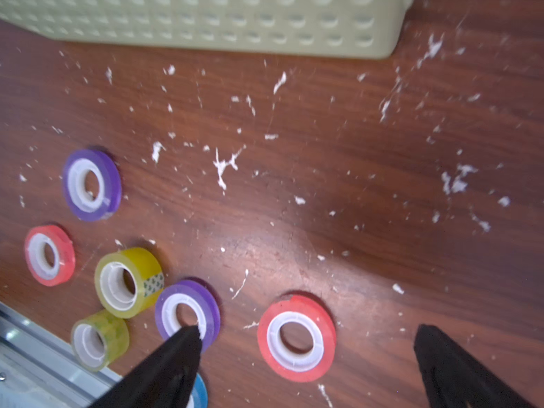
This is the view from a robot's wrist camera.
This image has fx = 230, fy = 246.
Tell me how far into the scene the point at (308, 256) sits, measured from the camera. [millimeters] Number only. 158
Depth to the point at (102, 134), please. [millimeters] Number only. 214
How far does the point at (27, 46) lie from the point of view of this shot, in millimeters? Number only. 236
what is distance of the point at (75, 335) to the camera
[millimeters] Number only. 216
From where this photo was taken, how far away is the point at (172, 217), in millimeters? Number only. 195
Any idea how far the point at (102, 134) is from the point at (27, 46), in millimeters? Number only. 110
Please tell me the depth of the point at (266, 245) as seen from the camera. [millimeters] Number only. 168
